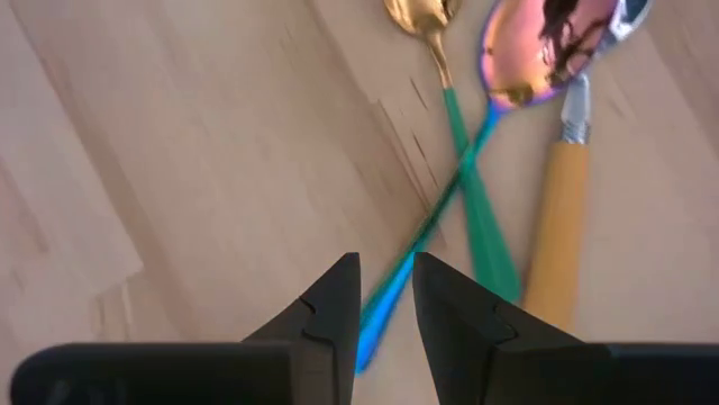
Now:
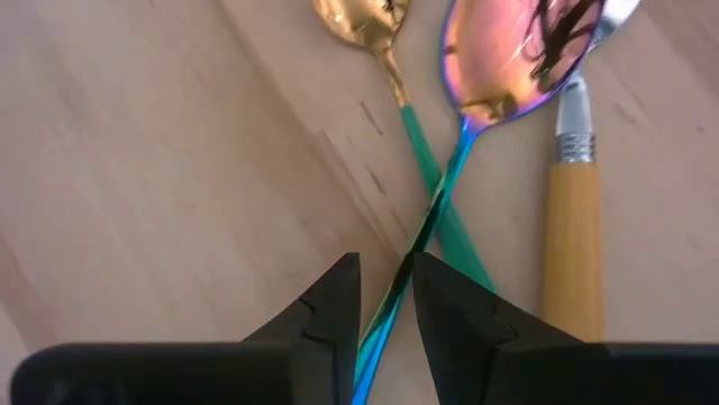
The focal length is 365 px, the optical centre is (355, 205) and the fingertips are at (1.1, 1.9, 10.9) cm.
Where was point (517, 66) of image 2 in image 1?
[537, 66]
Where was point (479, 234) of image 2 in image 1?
[493, 191]
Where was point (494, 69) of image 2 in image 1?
[520, 66]
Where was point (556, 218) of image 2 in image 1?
[552, 184]
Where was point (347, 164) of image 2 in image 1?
[396, 129]
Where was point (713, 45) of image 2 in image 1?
[694, 61]
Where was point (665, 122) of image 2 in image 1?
[647, 118]
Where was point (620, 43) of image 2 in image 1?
[622, 52]
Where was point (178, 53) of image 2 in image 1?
[265, 24]
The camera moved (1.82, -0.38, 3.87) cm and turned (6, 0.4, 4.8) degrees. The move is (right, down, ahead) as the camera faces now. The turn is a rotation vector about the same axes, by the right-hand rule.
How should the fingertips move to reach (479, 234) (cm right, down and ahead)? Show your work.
In image 1: (493, 191)
Lens distortion: small
Corrected for the turn = (493, 191) rotated by (-6, -0.4, -4.8) degrees = (490, 218)
Disparity in y = 218 - 234 = -16 px
Pixels from centre = 218 - 205 = 13 px
Depth = (focal length * move down - pixels from centre * move ahead) / disparity = (365 * (-0.38) - 13 * 3.87) / (-16) = (-138.7 - 50.31) / (-16) = -189.01 / (-16) = 11.8 cm
Right of the camera = (x - centre x) * depth / focal length = (479 - 355) * 11.8 / 365 = 4.0 cm
Down from the camera = (y - centre y) * depth / focal length = (234 - 205) * 11.8 / 365 = 0.9 cm
Offset = (right, down, depth) - fingertips = (4.0, 0.9, 11.8) - (1.1, 1.9, 10.9) = (2.9, -1.0, 0.9) cm
Between the fingers? maybe
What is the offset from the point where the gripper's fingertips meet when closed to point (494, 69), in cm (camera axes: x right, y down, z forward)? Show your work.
In image 1: (520, 66)
Lens distortion: small
Corrected for the turn = (520, 66) rotated by (-6, -0.4, -4.8) degrees = (501, 96)
Disparity in y = 96 - 69 = 27 px
Pixels from centre = 96 - 205 = -109 px
Depth = (focal length * move down - pixels from centre * move ahead) / disparity = (365 * (-0.38) - (-109) * 3.87) / 27 = (-138.7 - (-421.83)) / 27 = 283.13 / 27 = 10.5 cm
Right of the camera = (x - centre x) * depth / focal length = (494 - 355) * 10.5 / 365 = 4.0 cm
Down from the camera = (y - centre y) * depth / focal length = (69 - 205) * 10.5 / 365 = -3.9 cm
Offset = (right, down, depth) - fingertips = (4.0, -3.9, 10.5) - (1.1, 1.9, 10.9) = (2.9, -5.8, -0.4) cm
Between the fingers? no
